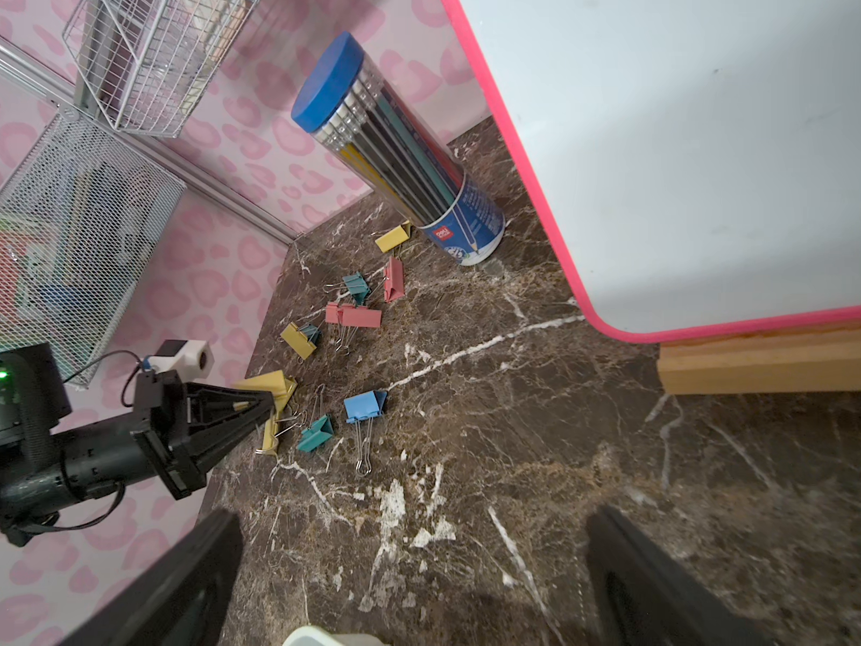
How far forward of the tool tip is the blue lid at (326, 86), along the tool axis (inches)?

About 8.4 in, forward only.

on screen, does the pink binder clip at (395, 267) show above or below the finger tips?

In the picture, the pink binder clip at (395, 267) is above the finger tips.

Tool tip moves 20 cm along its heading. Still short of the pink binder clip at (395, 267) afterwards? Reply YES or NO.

YES

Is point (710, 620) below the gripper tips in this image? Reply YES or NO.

YES.

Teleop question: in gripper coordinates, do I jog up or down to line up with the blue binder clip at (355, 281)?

In the end effector's frame, pointing straight at the blue binder clip at (355, 281) requires the gripper to move down.

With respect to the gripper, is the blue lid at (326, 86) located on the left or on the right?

My answer: left.

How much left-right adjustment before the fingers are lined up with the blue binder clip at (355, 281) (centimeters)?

Close to 7.7 cm left.

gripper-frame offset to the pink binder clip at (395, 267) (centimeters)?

The TCP reaches the pink binder clip at (395, 267) after a tool-frame translation of 1.8 cm left, 5.5 cm down and 37.1 cm forward.

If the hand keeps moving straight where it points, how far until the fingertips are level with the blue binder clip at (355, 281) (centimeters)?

42.1 cm.

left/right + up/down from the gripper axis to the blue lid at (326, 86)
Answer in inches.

In the gripper frame, pointing the fingers straight at the blue lid at (326, 86) calls for a shift of 2.2 in left and 4.4 in up.

